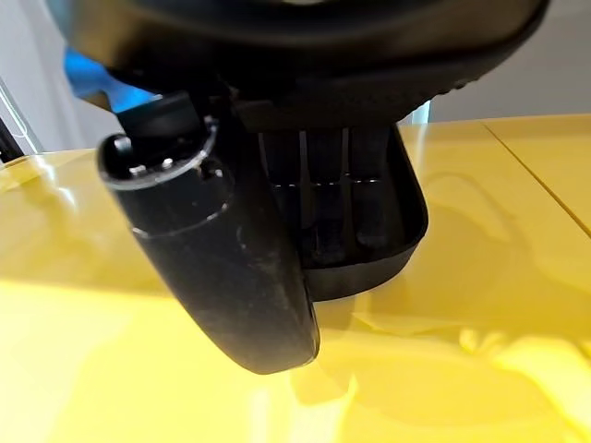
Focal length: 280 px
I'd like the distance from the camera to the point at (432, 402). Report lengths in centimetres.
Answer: 12 centimetres.
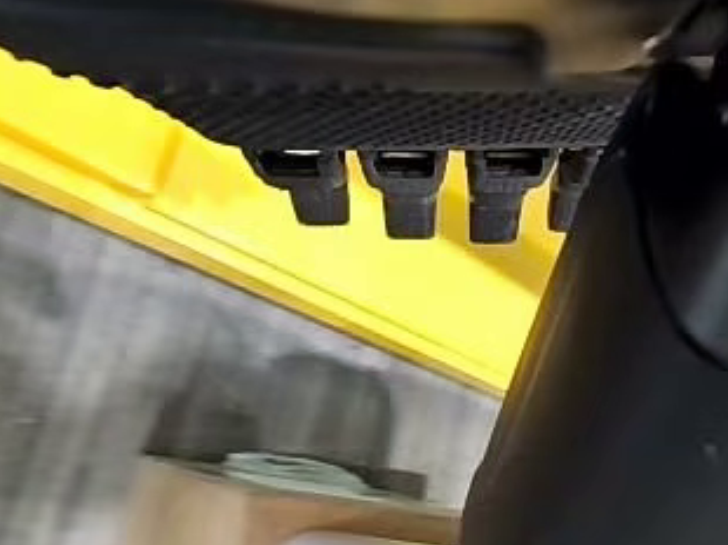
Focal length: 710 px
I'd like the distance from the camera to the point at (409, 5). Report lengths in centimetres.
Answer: 6 centimetres.
